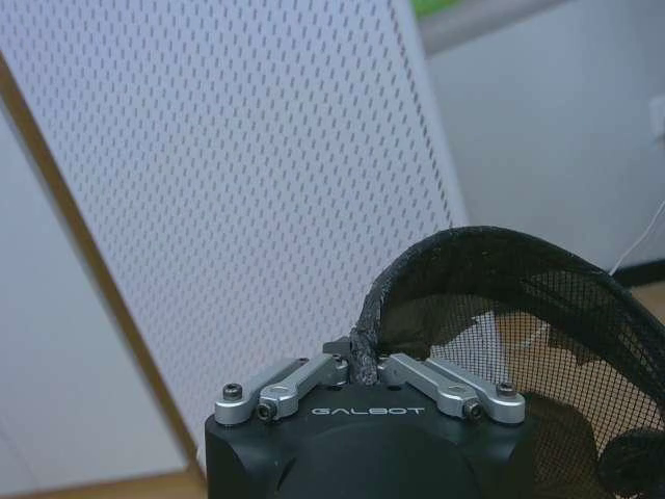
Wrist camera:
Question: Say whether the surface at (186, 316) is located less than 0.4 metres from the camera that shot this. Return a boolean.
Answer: False

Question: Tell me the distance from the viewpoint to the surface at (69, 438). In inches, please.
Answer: Looks like 31.7 inches.

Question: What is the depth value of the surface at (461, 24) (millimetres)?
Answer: I'd say 910 millimetres.

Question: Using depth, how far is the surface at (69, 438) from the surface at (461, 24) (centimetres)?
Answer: approx 120.2 centimetres

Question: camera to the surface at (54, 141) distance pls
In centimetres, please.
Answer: About 60.9 centimetres.

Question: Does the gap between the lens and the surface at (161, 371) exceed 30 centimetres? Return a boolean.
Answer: True

